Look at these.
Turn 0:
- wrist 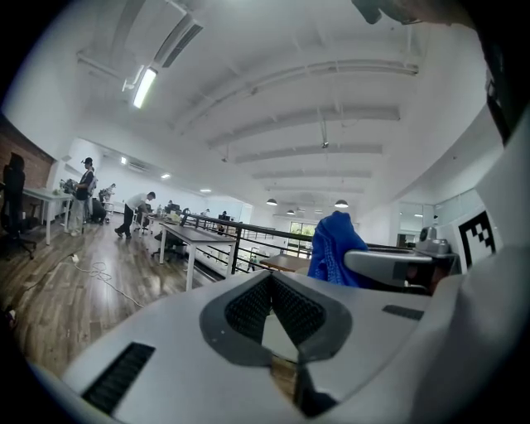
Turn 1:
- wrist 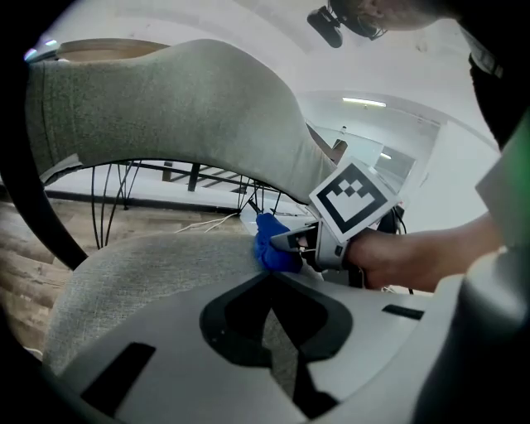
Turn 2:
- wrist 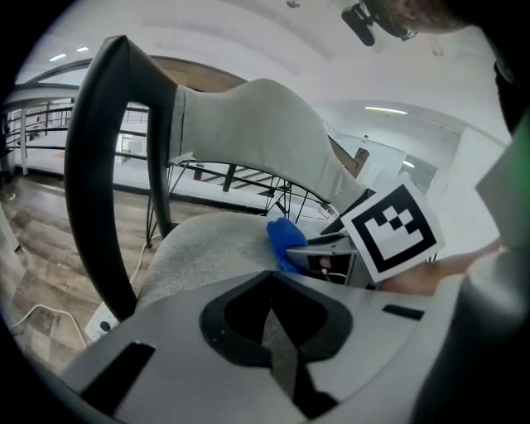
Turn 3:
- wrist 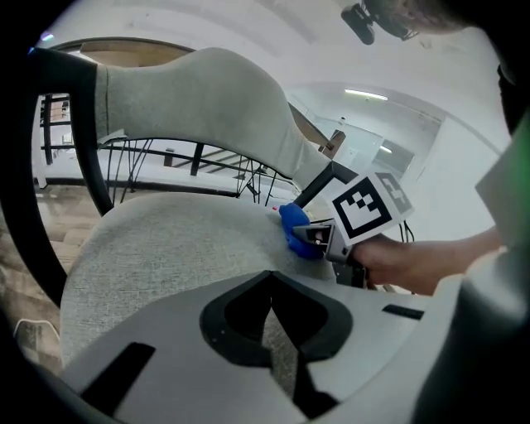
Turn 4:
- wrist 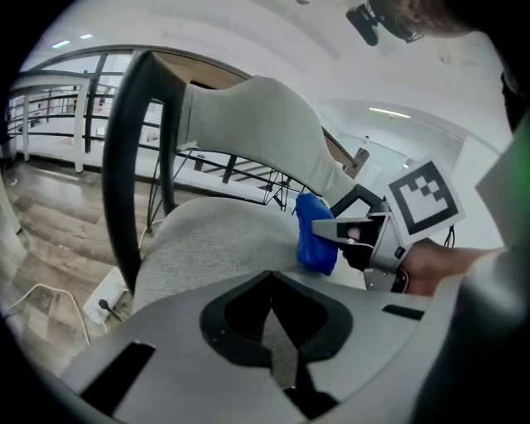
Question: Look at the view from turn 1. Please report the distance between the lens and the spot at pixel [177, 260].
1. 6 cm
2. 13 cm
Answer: 2.

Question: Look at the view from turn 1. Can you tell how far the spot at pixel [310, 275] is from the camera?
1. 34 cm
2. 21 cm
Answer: 2.

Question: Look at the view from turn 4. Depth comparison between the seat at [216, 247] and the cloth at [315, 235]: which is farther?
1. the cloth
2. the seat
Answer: 1.

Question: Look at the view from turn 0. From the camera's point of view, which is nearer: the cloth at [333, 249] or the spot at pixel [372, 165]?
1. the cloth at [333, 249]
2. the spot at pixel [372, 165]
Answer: 1.

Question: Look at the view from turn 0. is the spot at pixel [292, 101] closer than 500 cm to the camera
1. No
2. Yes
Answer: 2.

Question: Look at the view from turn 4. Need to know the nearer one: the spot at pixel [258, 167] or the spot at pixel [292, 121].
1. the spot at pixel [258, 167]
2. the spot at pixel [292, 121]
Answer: 2.

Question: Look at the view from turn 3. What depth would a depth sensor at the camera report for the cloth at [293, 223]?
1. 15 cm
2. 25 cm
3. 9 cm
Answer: 2.

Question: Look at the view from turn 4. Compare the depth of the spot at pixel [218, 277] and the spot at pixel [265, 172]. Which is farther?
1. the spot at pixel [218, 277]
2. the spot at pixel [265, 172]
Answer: 2.

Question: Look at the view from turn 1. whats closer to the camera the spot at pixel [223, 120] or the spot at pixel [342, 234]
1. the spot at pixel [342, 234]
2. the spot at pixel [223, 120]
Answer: 1.

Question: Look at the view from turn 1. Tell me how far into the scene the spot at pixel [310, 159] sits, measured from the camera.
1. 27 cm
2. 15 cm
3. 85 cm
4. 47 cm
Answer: 1.

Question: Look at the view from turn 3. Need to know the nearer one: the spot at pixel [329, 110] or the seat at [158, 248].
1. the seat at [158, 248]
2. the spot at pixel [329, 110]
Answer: 1.

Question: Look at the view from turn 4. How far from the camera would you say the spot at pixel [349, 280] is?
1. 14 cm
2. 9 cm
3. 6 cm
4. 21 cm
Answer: 4.

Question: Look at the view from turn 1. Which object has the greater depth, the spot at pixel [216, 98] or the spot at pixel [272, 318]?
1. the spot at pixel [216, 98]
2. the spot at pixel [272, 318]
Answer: 1.

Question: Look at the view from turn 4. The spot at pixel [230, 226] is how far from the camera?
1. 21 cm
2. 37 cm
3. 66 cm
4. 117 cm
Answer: 1.

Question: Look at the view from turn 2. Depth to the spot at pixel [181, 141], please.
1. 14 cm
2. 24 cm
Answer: 1.

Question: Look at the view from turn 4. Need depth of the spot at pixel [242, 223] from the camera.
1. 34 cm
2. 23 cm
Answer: 2.

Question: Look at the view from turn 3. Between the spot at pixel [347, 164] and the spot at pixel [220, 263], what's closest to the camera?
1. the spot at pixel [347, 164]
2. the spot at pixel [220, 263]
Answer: 2.

